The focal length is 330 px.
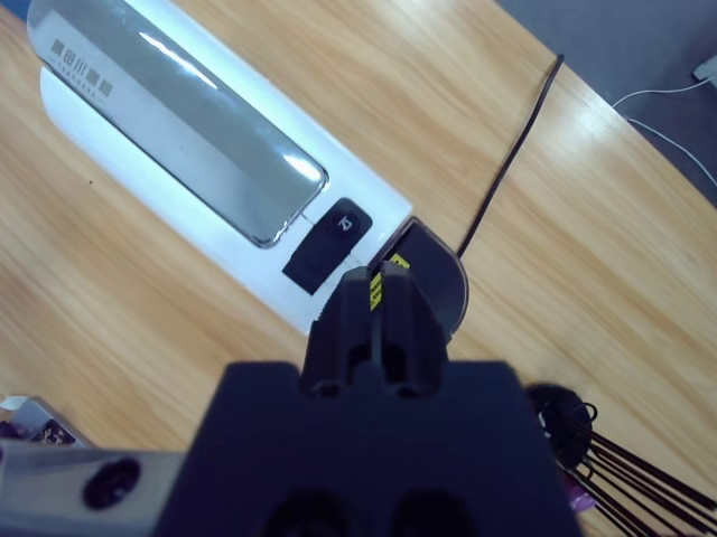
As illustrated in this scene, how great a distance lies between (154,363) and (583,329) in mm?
488

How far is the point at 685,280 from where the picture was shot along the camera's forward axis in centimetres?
39.5

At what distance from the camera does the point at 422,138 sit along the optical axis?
38.4cm

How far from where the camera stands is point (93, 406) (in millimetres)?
358

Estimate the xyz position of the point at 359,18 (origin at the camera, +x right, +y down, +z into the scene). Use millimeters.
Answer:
(-10, -307, 381)

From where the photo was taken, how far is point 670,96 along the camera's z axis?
3.882ft

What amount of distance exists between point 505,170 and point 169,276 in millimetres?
398

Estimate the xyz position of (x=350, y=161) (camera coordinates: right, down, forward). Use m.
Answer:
(-0.009, -0.064, 0.174)

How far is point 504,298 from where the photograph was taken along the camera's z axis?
0.386 meters

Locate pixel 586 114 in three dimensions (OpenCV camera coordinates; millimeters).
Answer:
(260, -202, 392)

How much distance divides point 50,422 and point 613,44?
179.8cm

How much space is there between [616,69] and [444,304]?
150.5 centimetres

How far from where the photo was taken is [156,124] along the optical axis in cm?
15.6

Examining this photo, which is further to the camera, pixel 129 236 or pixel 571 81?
pixel 571 81

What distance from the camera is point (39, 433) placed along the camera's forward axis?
333 mm

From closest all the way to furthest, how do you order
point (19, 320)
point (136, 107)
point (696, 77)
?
point (136, 107), point (19, 320), point (696, 77)

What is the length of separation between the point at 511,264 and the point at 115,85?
37.5cm

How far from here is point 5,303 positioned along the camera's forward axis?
35.4 centimetres

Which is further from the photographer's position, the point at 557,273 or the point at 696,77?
the point at 696,77

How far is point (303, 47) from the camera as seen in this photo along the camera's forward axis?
37.8 cm

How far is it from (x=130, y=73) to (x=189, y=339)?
279 mm

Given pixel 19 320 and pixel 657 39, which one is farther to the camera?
pixel 657 39

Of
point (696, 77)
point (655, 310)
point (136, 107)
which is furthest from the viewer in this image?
point (696, 77)
